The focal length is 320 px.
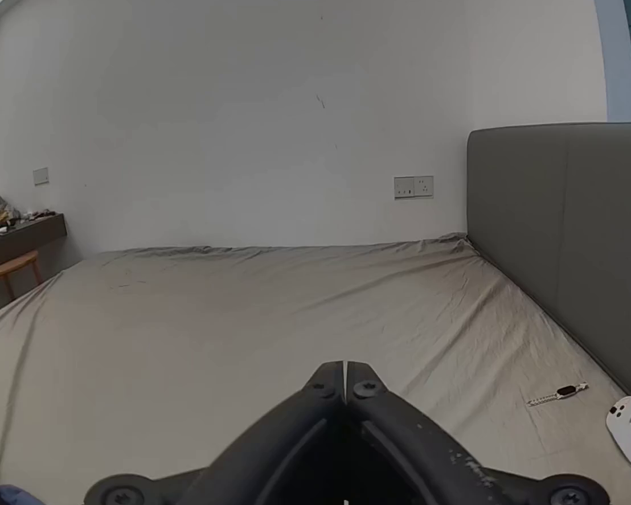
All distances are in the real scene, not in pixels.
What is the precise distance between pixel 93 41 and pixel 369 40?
1.52 metres

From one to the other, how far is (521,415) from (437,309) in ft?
1.39

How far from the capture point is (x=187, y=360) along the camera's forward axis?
72.3cm

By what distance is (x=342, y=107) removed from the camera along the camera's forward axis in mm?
1285

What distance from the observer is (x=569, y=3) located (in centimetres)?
45.3

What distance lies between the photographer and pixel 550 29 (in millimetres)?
567

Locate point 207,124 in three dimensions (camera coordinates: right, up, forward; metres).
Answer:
(-0.513, 0.575, 1.368)

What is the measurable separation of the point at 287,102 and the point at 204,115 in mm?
401

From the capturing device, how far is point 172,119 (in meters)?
1.38

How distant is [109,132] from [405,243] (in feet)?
5.32

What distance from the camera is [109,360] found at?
0.71 metres

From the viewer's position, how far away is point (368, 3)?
112.0cm

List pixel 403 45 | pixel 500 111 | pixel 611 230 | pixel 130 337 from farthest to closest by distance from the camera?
pixel 403 45 → pixel 500 111 → pixel 130 337 → pixel 611 230

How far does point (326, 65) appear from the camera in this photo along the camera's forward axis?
1233 mm

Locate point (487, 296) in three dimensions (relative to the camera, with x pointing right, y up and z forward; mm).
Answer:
(506, -140, 863)

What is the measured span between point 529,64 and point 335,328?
0.97m

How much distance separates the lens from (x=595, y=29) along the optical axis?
401 mm

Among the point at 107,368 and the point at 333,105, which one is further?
the point at 333,105

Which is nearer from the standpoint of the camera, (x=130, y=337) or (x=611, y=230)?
(x=611, y=230)

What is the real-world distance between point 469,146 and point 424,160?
20.9 cm

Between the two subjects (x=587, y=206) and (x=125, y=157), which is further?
(x=125, y=157)

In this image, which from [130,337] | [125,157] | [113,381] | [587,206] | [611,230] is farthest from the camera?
[125,157]

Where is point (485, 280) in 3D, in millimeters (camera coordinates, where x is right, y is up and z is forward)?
(561, -102, 974)
